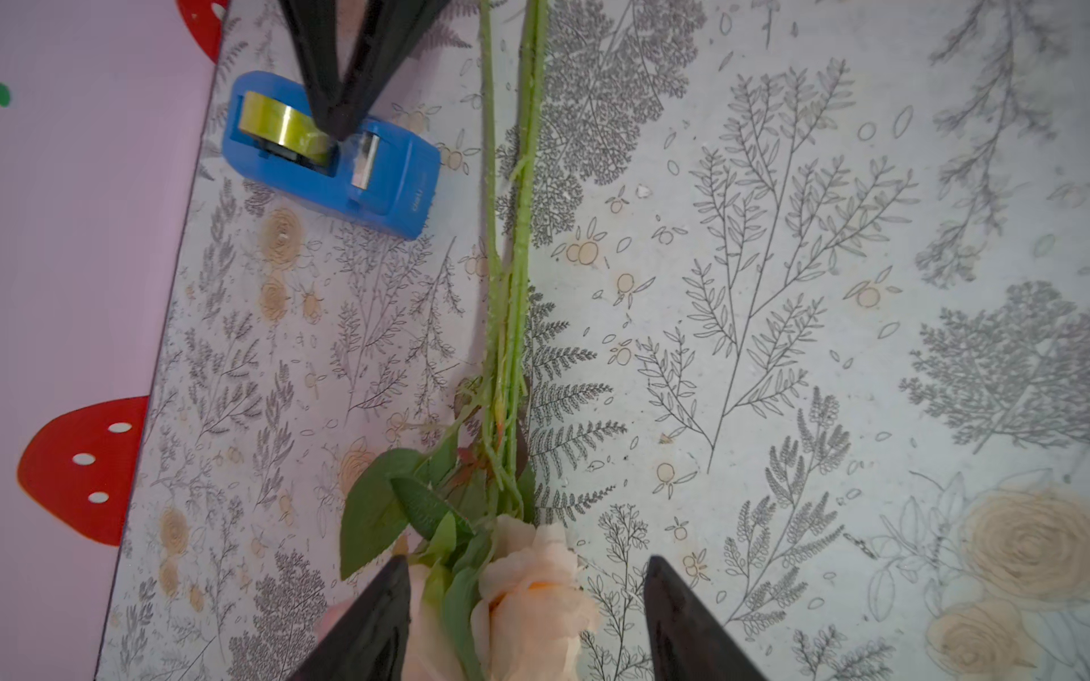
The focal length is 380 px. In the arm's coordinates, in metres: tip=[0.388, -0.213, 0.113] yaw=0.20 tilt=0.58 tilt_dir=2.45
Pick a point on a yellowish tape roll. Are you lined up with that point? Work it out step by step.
Yellowish tape roll: at (277, 123)
Going straight down, the gripper lands at: (610, 455)
Gap right in the picture ≈ -0.148 m
Gap up in the picture ≈ 0.152 m
Picture right, in the arm's axes = (cos(yaw), sin(yaw)) = (cos(0.20), sin(0.20)) = (0.980, 0.199)
Picture up, in the arm's axes = (-sin(yaw), cos(yaw)) = (-0.199, 0.980)
Move = gap right × picture right + gap up × picture up = -0.148 × (0.980, 0.199) + 0.152 × (-0.199, 0.980) = (-0.175, 0.120) m
Goal = tip + move = (0.388, -0.213) + (-0.175, 0.120) = (0.213, -0.093) m
Length of the move = √((-0.175)² + 0.120²) = 0.212 m
Lined up (within 0.02 m)? 0.212 ≥ 0.02, so no
